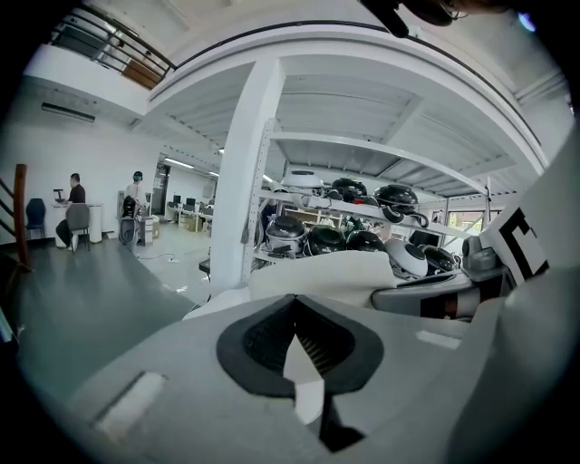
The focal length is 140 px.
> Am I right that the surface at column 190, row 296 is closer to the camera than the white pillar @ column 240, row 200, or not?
No.
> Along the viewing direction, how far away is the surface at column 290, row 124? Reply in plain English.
About 203.1 centimetres from the camera.
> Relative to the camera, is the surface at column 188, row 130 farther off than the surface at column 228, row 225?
Yes.
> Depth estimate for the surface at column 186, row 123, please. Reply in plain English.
I'd say 196.1 centimetres.
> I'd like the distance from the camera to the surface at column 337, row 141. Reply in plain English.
Roughly 73.9 centimetres from the viewpoint.
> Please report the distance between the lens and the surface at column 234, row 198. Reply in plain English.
81.8 centimetres or so.
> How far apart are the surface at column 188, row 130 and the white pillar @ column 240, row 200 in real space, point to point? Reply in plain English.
roughly 317.3 centimetres
